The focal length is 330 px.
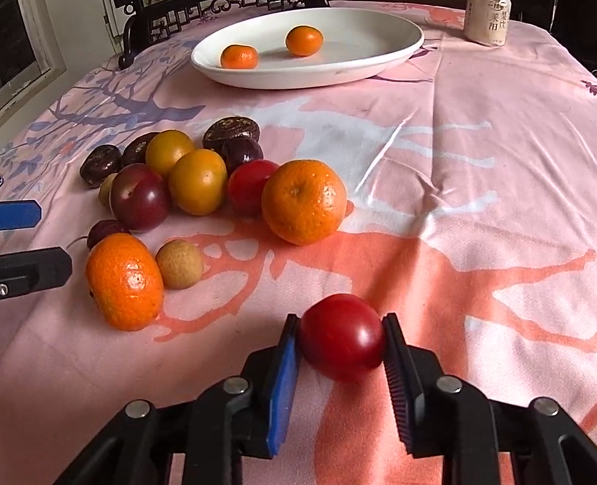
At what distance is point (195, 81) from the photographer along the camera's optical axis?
0.327m

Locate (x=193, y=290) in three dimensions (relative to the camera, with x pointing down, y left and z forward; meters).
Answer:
(0.024, 0.053, 0.159)

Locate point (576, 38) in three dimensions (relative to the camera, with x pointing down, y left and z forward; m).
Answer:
(-1.562, -1.998, 1.396)

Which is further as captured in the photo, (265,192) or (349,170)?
(349,170)

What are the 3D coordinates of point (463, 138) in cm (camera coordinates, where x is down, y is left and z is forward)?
(-7.5, -11.5, 20.3)

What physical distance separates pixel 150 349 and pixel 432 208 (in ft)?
0.527

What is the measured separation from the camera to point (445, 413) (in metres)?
0.064

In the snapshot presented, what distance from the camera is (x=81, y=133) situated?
31.7cm

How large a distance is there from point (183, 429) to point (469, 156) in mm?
212

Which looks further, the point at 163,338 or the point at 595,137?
the point at 595,137

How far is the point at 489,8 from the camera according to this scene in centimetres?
29.9

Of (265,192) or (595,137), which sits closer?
(265,192)

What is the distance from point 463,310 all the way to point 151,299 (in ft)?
0.450

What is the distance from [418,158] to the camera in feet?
0.641

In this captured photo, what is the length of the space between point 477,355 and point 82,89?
66.9 centimetres

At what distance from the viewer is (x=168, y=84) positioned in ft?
1.109

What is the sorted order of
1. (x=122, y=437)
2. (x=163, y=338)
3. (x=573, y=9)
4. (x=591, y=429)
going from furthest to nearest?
1. (x=573, y=9)
2. (x=163, y=338)
3. (x=591, y=429)
4. (x=122, y=437)

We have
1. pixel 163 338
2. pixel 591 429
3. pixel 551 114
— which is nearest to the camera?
pixel 591 429

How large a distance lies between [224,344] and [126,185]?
107 millimetres

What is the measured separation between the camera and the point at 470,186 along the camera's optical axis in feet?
0.564

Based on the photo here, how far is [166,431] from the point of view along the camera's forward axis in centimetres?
6.5

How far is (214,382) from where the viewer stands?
0.127 meters

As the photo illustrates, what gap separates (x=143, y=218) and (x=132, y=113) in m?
0.210
